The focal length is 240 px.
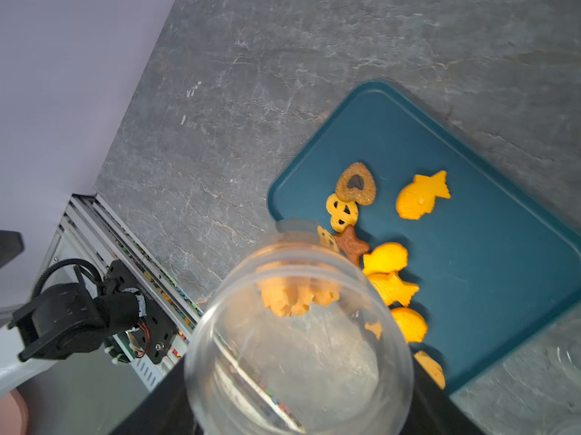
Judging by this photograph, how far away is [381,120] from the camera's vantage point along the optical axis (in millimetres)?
309

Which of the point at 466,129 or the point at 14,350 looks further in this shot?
the point at 14,350

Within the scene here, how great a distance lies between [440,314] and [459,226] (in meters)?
0.093

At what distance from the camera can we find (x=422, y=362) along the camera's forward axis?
0.853 ft

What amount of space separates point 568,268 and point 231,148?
0.432 meters

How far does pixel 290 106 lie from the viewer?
36.7 centimetres

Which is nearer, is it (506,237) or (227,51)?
(506,237)

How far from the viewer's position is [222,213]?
40.2cm

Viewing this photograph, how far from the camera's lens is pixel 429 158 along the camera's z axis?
0.285 m

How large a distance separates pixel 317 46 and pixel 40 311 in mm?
508

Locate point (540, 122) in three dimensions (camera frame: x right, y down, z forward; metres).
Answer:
(0.261, -0.093, 0.249)

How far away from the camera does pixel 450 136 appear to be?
277mm

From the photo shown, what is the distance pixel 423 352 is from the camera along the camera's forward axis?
0.267 m

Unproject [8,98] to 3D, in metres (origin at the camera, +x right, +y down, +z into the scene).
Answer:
(-0.472, -0.186, 0.411)

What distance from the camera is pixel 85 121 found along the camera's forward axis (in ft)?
1.626

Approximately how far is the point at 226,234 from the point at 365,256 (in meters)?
0.220
